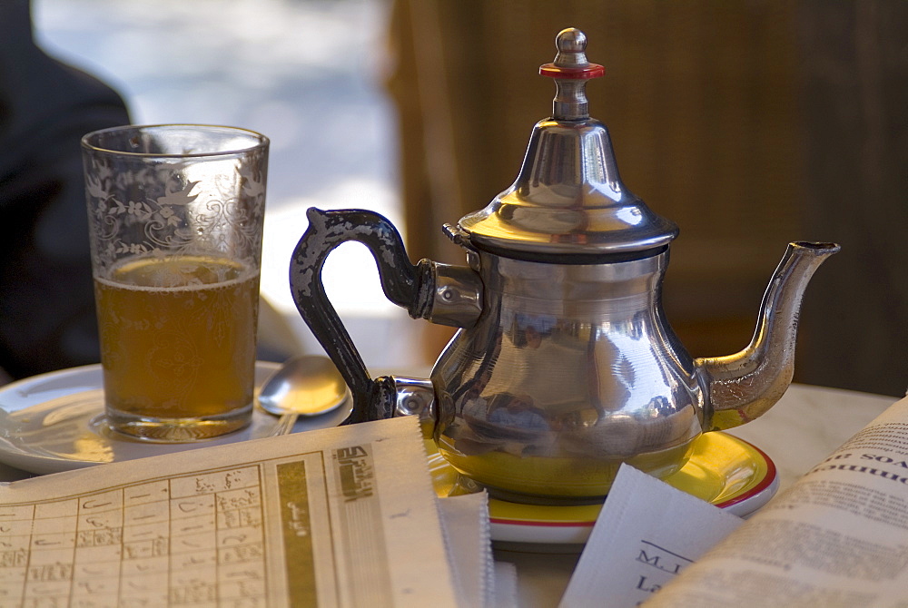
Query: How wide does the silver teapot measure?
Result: 14.8 cm.
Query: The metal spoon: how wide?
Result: 3.2 cm.
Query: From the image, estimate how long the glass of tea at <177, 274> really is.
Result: 10.9 cm.
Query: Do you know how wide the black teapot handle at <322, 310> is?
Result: 4.2 cm.
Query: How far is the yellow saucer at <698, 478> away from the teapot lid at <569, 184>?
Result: 10.0 cm.
